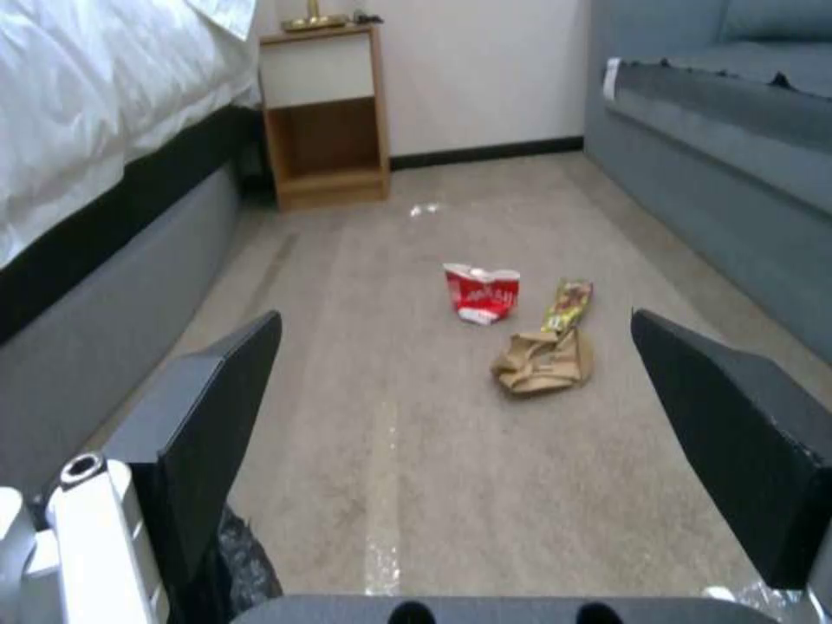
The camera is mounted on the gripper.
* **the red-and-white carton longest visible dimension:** 14.6 cm.
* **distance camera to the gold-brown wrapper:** 87.3 cm.
